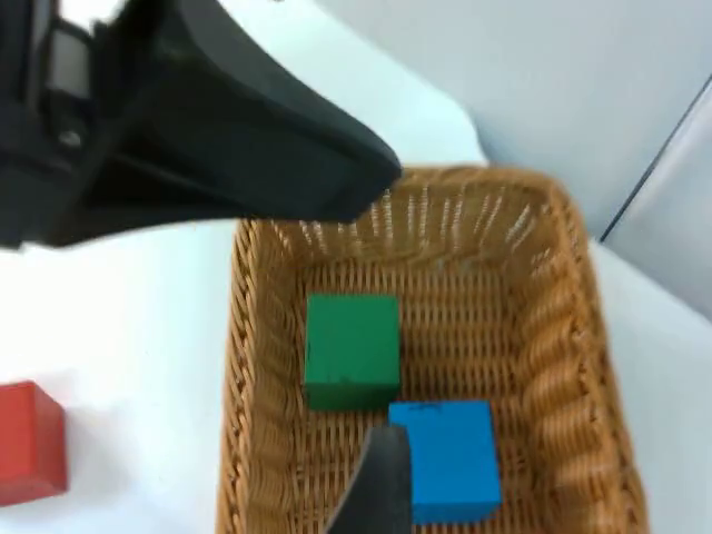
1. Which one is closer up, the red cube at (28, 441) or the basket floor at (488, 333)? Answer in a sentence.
It's the red cube.
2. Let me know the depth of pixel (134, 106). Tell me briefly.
10.2 centimetres, roughly.
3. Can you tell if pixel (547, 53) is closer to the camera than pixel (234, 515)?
nope
